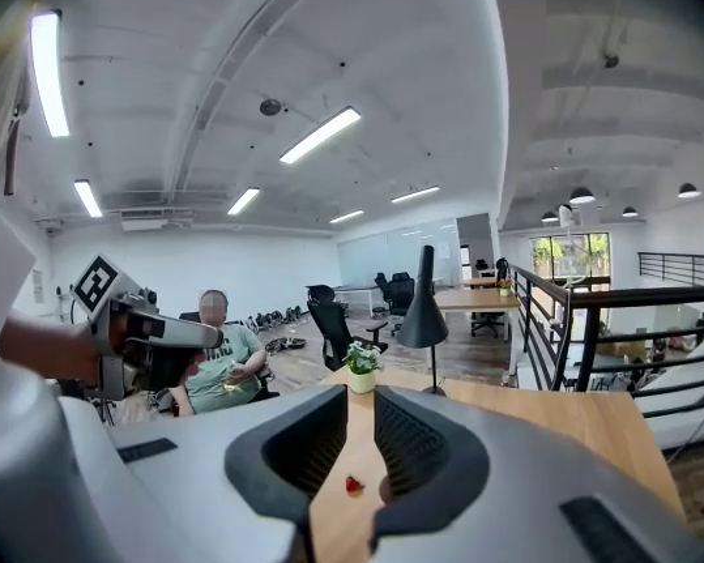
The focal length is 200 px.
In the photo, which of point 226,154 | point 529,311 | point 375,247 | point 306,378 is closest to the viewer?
point 529,311

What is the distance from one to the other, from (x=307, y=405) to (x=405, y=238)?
18.703 ft

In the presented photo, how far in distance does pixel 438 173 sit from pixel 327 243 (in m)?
4.140

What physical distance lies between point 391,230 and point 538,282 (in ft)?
15.289

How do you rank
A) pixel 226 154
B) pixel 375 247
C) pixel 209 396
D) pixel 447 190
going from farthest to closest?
pixel 375 247
pixel 447 190
pixel 226 154
pixel 209 396

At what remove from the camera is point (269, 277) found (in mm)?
5542

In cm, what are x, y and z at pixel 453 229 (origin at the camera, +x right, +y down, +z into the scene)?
(270.2, -142.5, 478.5)

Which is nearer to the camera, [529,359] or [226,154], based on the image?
[529,359]

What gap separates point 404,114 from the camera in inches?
100.40

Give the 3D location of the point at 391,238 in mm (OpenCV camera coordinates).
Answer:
(1135, -1268, 5599)

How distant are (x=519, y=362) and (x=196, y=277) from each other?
242.71 inches

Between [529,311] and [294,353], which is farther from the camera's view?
[294,353]

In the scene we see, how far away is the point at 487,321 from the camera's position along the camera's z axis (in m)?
2.660

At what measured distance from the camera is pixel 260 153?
3150 millimetres

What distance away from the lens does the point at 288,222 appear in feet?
18.545

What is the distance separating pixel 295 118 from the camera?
8.114 ft

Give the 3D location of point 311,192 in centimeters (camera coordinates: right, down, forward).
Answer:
(-114.2, -248.0, 522.6)

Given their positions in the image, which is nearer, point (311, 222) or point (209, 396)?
point (209, 396)

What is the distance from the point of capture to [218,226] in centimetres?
436.2

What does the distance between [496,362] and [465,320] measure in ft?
5.528

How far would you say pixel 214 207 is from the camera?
13.531 ft

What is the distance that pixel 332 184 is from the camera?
4914 millimetres

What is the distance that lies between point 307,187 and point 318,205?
142.8 centimetres
